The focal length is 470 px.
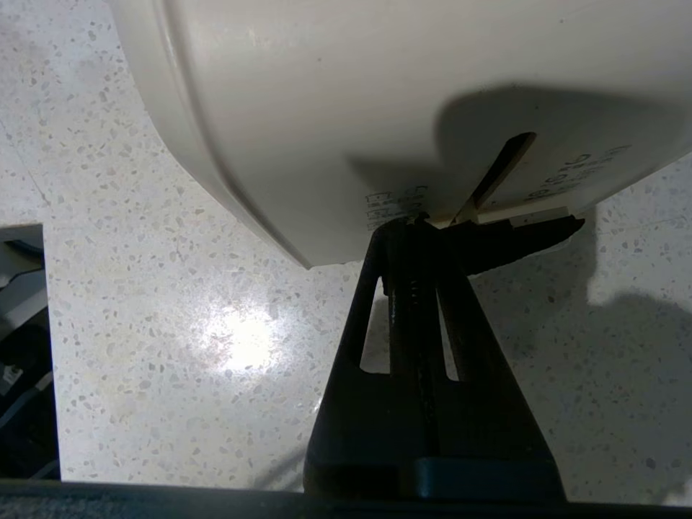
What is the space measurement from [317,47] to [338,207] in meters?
0.042

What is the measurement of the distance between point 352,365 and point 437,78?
5.1cm

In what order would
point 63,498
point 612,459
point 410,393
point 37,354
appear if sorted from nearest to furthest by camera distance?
point 63,498 → point 410,393 → point 612,459 → point 37,354

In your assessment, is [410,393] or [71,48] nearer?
[410,393]

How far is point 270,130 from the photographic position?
7.2 centimetres

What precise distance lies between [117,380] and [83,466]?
0.045 metres

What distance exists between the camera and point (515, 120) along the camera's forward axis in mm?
75

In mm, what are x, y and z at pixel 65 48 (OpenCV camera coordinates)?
(-142, -107, 238)

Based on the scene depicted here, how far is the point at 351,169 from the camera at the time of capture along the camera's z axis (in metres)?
0.082

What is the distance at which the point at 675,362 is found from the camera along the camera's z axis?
0.221 metres

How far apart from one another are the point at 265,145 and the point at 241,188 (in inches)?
0.52

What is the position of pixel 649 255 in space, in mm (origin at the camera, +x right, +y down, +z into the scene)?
(153, -2, 225)

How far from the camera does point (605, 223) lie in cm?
22.6

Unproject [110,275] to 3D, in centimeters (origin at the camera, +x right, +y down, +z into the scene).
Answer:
(-11.6, 0.8, 23.2)

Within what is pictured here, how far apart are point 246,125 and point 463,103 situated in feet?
0.108

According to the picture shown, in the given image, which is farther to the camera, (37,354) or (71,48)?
(37,354)

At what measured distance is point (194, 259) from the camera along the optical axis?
0.231 metres

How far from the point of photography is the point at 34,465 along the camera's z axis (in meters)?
0.865

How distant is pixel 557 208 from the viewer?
5.16 inches

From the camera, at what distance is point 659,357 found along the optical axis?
22.2 cm

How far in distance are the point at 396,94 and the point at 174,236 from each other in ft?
0.623

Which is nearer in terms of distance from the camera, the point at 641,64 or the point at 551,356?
the point at 641,64

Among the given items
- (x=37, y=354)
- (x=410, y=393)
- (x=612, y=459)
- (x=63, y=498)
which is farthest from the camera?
(x=37, y=354)
